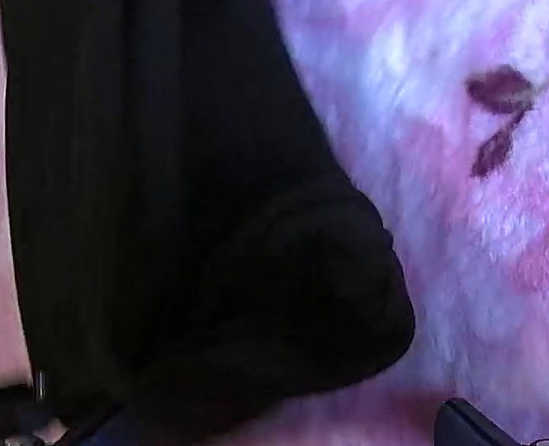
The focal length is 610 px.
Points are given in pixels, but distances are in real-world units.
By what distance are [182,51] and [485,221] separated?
12.2 centimetres

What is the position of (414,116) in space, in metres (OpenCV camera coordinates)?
(0.038, -0.029, 0.162)

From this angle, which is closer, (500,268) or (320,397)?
(500,268)

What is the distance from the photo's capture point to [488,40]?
0.467 feet

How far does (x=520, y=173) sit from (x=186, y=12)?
0.133 meters

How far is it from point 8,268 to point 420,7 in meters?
0.433

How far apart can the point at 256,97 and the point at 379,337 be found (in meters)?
0.088

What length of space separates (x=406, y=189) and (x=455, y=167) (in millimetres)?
17

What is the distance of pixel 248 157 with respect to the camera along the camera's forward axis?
0.638ft

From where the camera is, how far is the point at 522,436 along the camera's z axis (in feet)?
0.424

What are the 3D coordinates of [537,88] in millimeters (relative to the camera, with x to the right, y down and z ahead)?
(61, -32, 131)

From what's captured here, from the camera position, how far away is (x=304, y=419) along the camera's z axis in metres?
0.190

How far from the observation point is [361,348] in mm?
157

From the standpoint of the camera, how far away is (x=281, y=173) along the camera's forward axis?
0.186m

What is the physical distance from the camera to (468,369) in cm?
14.3

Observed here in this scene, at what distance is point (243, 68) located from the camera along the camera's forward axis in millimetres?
201

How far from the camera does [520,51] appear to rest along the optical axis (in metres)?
0.135

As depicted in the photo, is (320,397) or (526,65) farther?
(320,397)

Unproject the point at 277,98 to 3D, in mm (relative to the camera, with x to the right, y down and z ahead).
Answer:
(1, -40, 194)

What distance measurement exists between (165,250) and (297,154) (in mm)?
57
